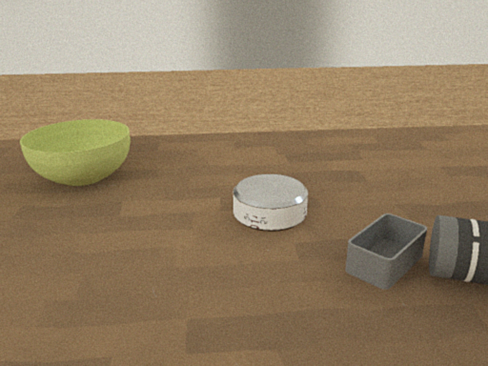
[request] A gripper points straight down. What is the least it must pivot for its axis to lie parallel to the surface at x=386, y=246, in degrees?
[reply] 90 degrees.
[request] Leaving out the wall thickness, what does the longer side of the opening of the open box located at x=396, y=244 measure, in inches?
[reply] 2.9in.
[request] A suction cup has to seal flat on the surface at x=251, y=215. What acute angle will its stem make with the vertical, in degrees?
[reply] 90 degrees.
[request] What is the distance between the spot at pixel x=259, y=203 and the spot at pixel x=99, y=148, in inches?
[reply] 8.7in.
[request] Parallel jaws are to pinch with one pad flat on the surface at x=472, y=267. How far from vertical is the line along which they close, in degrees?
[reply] 90 degrees.
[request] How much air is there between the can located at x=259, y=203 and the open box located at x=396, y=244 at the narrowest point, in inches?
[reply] 3.2in.
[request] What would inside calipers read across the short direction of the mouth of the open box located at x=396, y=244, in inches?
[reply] 1.6in.
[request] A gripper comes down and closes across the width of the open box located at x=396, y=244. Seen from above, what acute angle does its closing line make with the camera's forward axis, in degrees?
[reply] 47 degrees.
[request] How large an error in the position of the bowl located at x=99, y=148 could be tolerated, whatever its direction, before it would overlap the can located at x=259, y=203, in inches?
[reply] 6.7in.
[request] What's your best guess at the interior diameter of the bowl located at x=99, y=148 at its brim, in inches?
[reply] 5.3in.
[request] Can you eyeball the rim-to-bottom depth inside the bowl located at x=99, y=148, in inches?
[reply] 2.3in.
